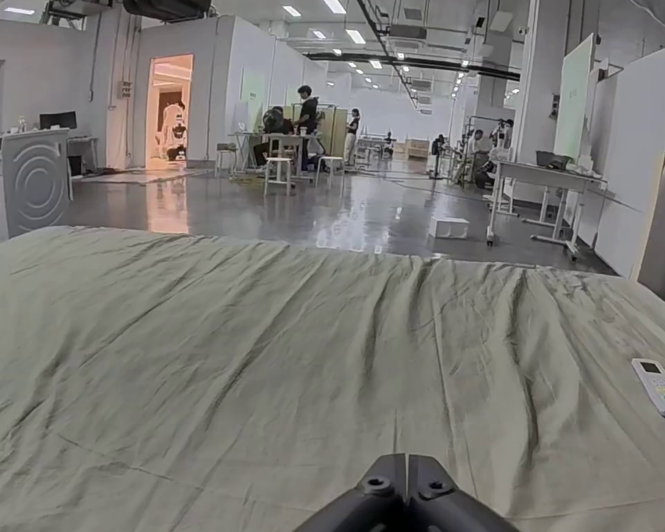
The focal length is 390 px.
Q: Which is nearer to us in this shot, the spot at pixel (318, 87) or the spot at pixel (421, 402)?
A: The spot at pixel (421, 402).
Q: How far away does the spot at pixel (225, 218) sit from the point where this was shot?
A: 12.2 ft.
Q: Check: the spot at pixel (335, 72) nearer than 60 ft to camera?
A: Yes.
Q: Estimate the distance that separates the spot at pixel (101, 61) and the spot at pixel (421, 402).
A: 27.3 ft.
